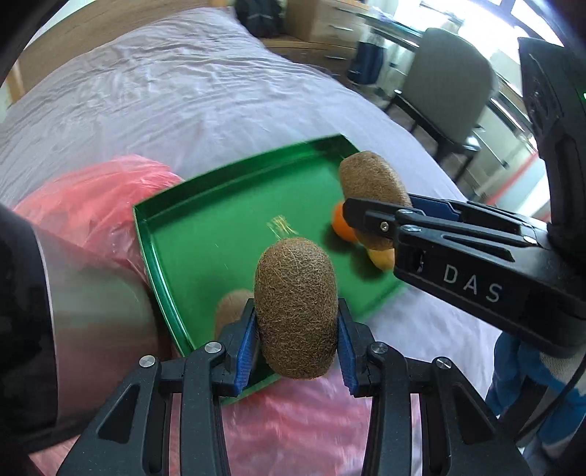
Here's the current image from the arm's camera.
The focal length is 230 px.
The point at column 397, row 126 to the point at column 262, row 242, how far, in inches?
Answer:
17.2 in
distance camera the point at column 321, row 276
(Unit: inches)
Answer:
3.8 in
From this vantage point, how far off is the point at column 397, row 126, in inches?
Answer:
17.0 in
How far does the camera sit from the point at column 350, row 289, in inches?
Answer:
9.1 in
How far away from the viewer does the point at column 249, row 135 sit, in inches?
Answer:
12.1 in
